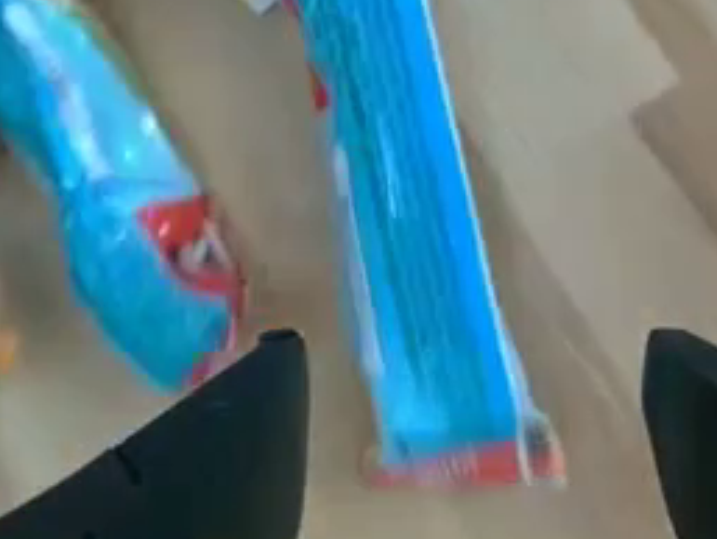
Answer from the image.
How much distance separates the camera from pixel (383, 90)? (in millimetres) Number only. 177
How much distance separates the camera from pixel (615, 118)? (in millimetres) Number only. 188
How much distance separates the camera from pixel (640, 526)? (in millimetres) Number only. 185
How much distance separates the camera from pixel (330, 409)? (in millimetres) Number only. 203
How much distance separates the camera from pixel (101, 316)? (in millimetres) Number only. 196
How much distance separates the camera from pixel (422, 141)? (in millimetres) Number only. 174
